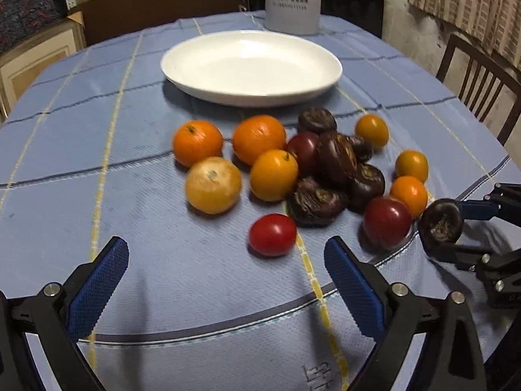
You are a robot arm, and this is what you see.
Operator: If the frame were rotated by two half-turns, where would the red tomato at pixel (273, 233) sit relative to the red apple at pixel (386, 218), right or left?
Robot: left
Operator: If paper is unrolled rightward across the image from beyond both, which of the red tomato at pixel (273, 233) or the red apple vanishes under it second?
Robot: the red apple
